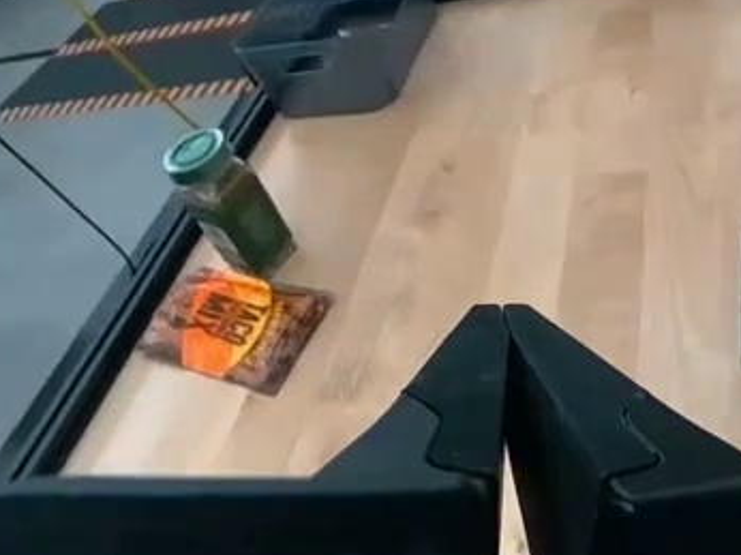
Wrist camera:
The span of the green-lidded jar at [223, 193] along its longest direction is 11.5cm.
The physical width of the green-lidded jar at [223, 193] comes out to 4.9cm.
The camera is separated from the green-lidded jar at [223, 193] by 46.1cm.
